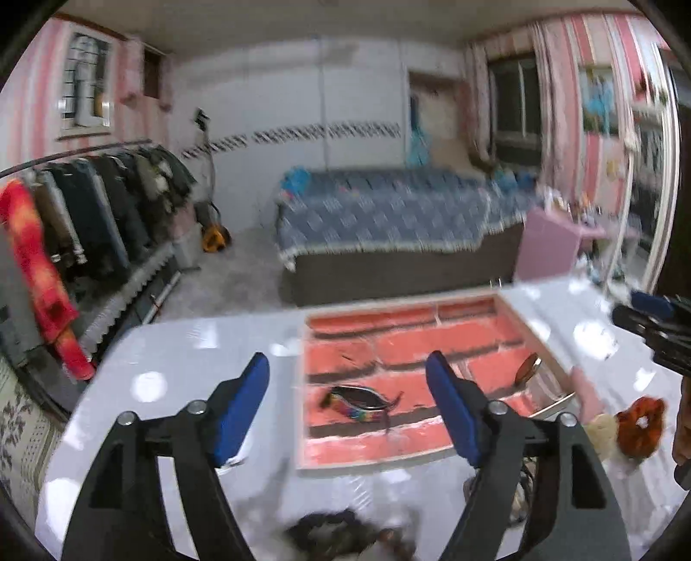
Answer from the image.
* **the surface at column 236, row 112 depth:** 8.4 feet
* **greater camera distance (the surface at column 147, row 185, the surface at column 371, row 63):** the surface at column 371, row 63
* **deeper object, the surface at column 387, row 323 vs the surface at column 414, row 505:** the surface at column 387, row 323
* **est. distance the surface at column 414, row 505 to the surface at column 236, row 112:** 11.9 feet
* **the surface at column 367, row 111 observed depth:** 9.3 feet
* **viewer distance to the surface at column 292, row 68:** 7.9 feet
